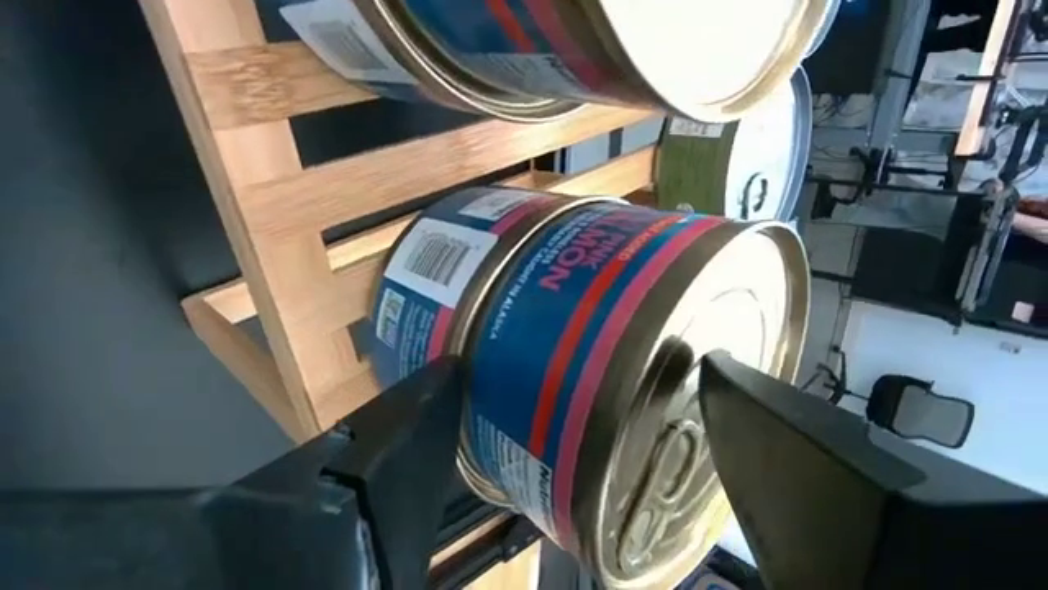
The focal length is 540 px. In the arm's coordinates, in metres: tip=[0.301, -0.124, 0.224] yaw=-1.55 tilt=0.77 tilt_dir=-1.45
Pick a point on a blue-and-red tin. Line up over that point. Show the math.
Blue-and-red tin: at (606, 354)
Spot straight below the gripper: (572, 386)
Error right in the image: about -0.006 m, after correcting for the viewing angle (in raw pixels, the point is right of the landing spot)
Error up in the image: about 0.012 m
Image right, in the arm's axes = (cos(yaw), sin(yaw)) = (cos(-1.55), sin(-1.55)) = (0.021, -1.000)
Image up, in the arm's axes = (-sin(yaw), cos(yaw)) = (1.000, 0.021)
Move = error right * image right + error up * image up = -0.006 * (0.021, -1.000) + 0.012 * (1.000, 0.021) = (0.012, 0.006) m
Goal = tip + move = (0.301, -0.124) + (0.012, 0.006) = (0.313, -0.118) m
Length of the move = sqrt(0.012^2 + 0.006^2) = 0.013 m
Lined up before moving (within 0.02 m)? 0.013 < 0.02, so yes
